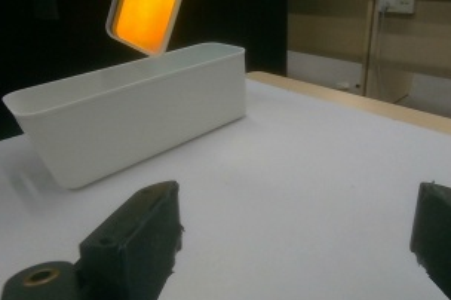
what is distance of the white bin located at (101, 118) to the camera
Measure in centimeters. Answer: 33.2 cm.
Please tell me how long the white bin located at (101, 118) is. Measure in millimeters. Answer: 251 mm.
